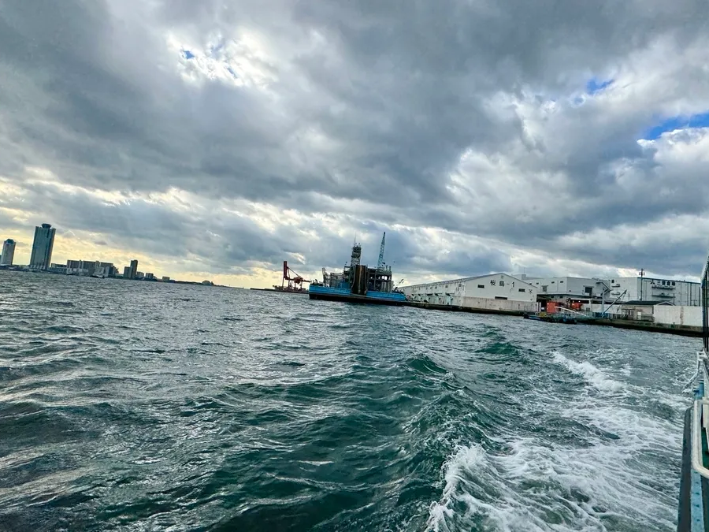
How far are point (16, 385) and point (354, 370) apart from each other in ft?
22.6

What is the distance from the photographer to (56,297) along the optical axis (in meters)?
32.4

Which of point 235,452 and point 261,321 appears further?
point 261,321

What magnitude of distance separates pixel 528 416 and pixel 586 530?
3927 mm

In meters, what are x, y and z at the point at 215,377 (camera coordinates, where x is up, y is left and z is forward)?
(-2.59, 3.13, 9.38)

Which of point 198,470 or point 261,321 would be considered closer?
point 198,470

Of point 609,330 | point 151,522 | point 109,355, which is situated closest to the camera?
point 151,522

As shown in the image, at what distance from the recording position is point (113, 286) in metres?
68.2

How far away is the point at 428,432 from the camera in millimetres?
6113

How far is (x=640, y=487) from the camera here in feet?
14.7

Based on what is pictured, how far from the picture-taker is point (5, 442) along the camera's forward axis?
552cm

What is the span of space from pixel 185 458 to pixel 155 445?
2.02ft

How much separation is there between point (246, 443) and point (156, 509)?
5.29 ft

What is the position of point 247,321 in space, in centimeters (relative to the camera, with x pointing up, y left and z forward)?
(-344, 634, 2469)

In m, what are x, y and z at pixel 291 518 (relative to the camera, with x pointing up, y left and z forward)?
(-2.46, 0.58, 3.85)

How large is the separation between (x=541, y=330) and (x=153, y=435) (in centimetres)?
3502

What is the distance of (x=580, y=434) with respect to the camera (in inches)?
247

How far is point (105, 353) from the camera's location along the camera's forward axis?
11.3 meters

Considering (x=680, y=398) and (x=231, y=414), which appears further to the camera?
(x=680, y=398)

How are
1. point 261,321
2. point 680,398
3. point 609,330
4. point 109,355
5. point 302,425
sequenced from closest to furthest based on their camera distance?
point 302,425 → point 680,398 → point 109,355 → point 261,321 → point 609,330

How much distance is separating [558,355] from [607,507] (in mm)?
14041

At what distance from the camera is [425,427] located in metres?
6.34

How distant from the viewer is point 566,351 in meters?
18.8
